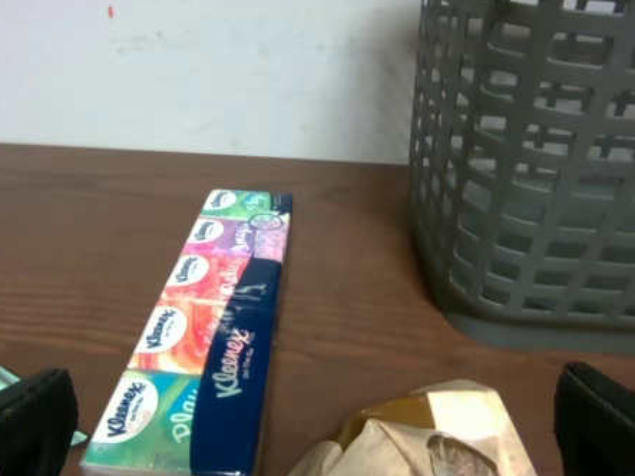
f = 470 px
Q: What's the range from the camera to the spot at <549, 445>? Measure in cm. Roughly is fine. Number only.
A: 9
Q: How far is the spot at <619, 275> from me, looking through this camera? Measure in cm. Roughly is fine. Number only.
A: 30
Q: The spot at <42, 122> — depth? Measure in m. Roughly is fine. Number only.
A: 0.58
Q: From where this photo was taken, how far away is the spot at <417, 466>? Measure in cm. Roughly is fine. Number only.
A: 19
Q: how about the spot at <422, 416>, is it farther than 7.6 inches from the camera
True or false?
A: true
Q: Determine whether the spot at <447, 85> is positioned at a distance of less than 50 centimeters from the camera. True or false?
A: true
